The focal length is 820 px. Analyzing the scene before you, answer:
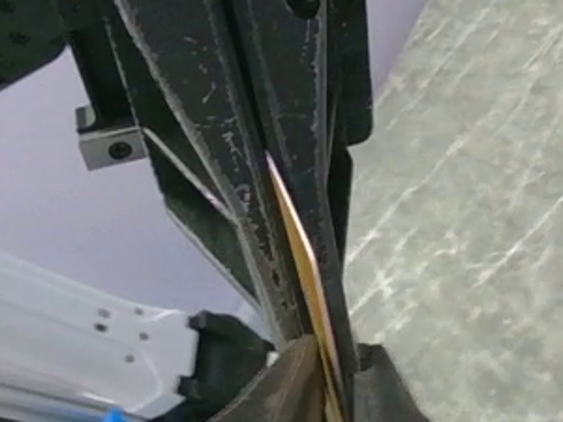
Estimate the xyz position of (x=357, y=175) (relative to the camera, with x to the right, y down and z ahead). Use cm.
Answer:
(7.3, -3.3, 77.1)

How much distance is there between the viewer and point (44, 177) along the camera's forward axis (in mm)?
814

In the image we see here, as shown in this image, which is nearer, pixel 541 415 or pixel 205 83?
pixel 205 83

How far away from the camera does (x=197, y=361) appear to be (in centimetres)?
56.3

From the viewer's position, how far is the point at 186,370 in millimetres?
553

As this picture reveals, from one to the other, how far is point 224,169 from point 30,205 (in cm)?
69.7

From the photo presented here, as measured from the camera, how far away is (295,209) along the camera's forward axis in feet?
0.536

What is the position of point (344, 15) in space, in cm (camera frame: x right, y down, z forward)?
(1.6, -4.7, 20.0)

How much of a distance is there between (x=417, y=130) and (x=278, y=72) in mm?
545

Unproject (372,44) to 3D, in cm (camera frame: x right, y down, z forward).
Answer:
(9.1, -16.3, 80.3)

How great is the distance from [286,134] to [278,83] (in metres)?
0.010

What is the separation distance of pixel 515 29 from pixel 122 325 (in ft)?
1.168

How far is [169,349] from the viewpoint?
551 millimetres

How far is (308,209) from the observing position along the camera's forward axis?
163mm

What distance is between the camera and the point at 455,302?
21.72 inches

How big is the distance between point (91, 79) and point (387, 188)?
1.688 feet

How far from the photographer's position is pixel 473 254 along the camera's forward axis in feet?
1.816

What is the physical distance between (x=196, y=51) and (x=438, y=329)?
16.96 inches

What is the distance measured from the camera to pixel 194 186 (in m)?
0.208
